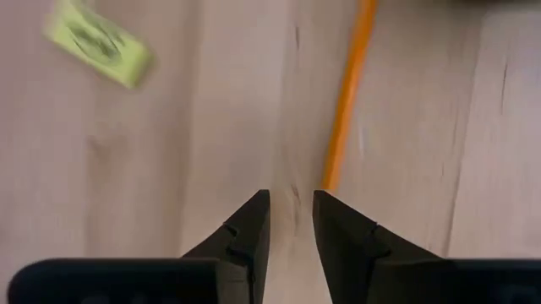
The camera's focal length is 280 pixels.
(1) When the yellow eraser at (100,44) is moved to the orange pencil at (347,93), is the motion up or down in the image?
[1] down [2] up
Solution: [1] down
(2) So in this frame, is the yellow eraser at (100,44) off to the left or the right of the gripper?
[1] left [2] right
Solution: [1] left
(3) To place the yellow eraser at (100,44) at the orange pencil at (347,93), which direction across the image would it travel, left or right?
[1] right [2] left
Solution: [1] right
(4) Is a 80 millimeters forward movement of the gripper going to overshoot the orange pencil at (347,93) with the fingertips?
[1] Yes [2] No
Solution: [1] Yes
